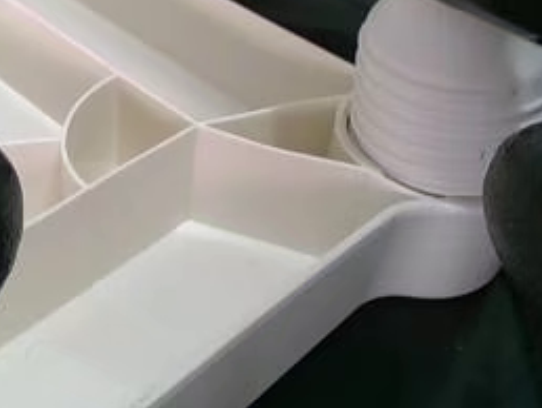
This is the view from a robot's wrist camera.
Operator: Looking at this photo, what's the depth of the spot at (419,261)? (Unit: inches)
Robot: 8.2 in
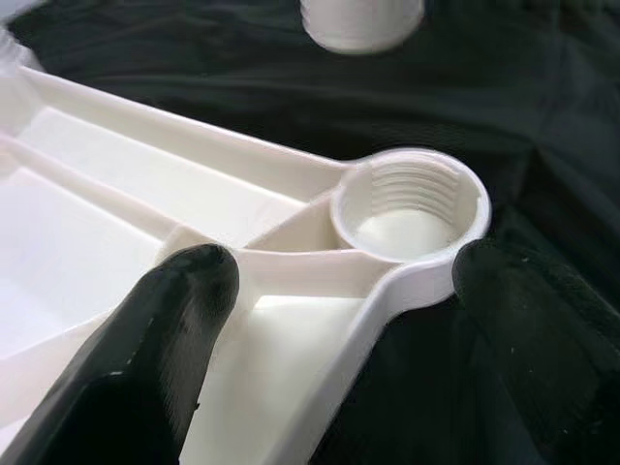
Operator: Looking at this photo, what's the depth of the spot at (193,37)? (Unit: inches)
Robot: 12.9 in
